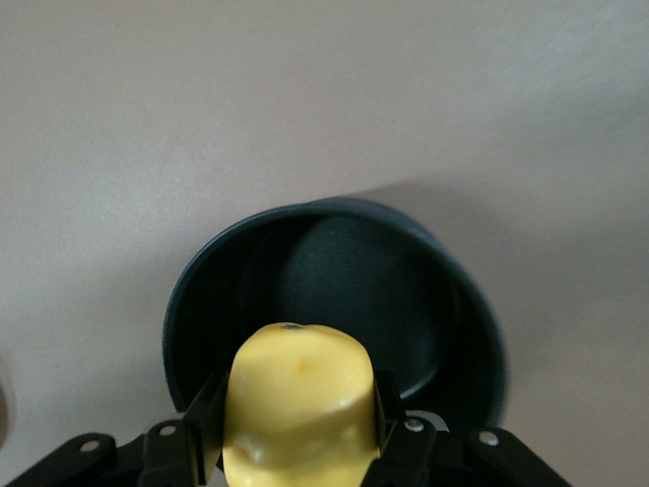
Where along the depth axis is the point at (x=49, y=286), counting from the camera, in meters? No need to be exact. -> ~0.32 meters
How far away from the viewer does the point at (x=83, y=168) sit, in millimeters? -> ~289 millimeters
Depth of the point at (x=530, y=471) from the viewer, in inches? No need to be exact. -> ~4 inches
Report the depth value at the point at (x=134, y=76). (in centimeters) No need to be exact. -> ~27 centimeters
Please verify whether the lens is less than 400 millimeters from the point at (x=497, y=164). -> Yes
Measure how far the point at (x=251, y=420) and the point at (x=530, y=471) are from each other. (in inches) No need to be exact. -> ~3 inches
